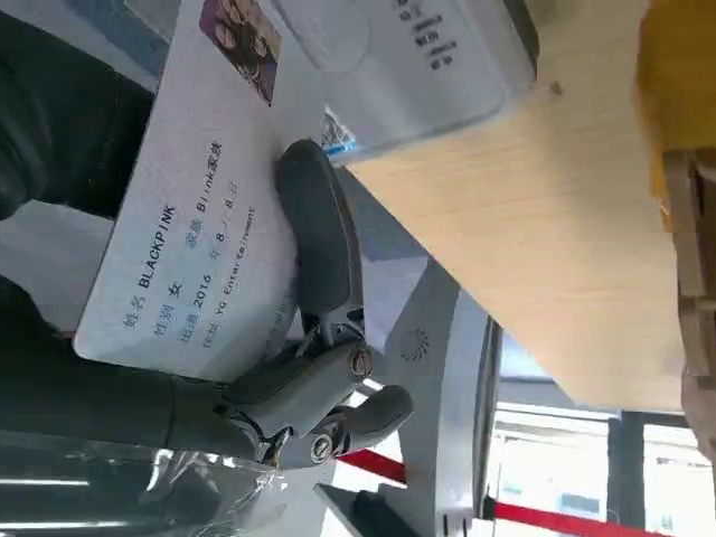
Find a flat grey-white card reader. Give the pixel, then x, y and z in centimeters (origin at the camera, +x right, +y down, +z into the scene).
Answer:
(414, 50), at (1.4, -5.4, 12.2)

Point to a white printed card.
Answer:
(190, 241)

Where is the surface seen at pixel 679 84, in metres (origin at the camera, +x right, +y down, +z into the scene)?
(0.061, -0.035, 0.095)

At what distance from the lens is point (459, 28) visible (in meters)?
0.115

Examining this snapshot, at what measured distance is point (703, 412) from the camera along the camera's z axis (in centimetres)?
12.6

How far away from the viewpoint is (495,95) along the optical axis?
0.423 ft

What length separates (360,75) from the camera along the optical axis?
0.132 meters

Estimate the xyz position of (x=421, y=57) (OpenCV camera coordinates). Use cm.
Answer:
(1.6, -5.3, 12.3)

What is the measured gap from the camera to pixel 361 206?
1.733 meters

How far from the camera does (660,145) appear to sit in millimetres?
92

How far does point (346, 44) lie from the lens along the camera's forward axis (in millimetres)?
123

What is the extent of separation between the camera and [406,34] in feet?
0.387
